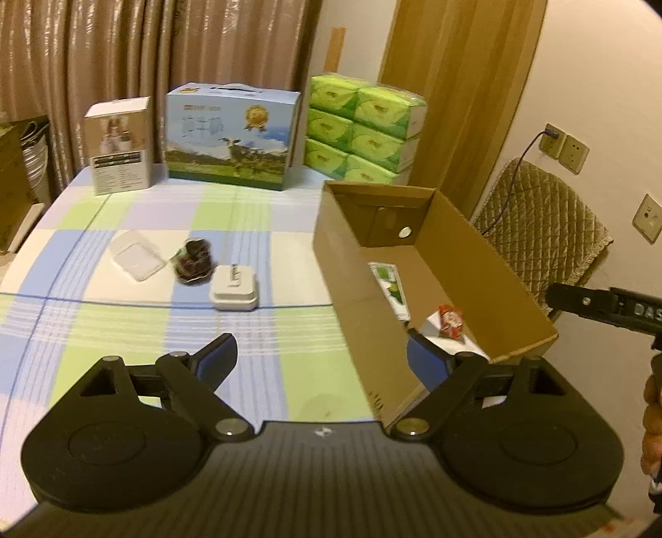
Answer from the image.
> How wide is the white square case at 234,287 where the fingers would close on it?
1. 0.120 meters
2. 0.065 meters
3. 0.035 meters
2
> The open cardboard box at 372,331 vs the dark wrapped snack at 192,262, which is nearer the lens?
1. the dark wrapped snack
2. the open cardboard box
2
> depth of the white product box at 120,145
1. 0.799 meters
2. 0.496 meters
2
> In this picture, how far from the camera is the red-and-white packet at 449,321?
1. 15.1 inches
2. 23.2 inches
1
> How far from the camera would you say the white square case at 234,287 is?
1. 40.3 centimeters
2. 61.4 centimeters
1
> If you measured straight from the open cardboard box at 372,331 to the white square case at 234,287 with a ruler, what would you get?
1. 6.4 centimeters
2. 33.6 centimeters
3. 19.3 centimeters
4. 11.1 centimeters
3
